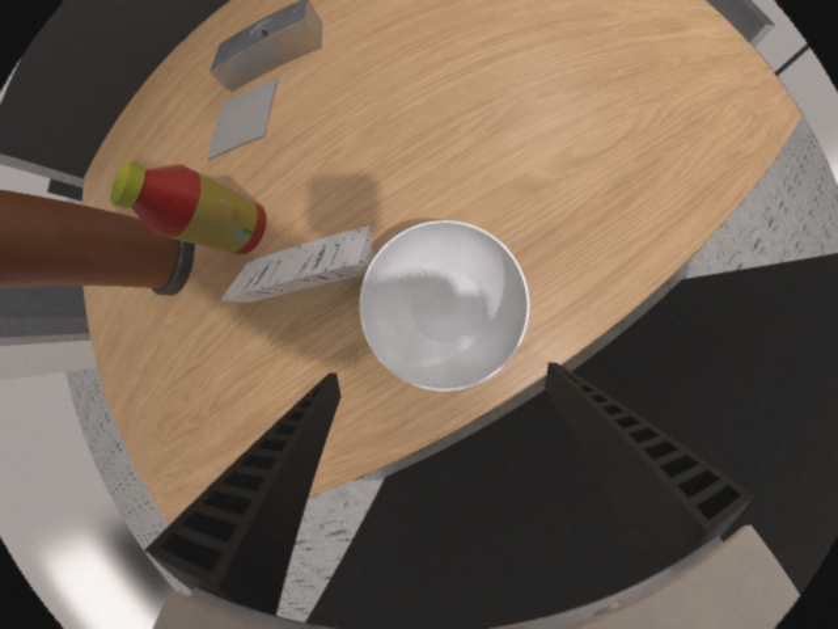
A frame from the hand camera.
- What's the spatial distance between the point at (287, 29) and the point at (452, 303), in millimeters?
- 351 mm
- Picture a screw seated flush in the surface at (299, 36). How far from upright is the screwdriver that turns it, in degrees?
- 90 deg
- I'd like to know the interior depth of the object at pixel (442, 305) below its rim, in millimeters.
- 41 mm
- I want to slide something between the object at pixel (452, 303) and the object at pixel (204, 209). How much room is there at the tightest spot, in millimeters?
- 129 mm
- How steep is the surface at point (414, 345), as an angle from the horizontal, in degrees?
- 41 deg
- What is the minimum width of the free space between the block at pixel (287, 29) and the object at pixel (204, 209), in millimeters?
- 194 mm
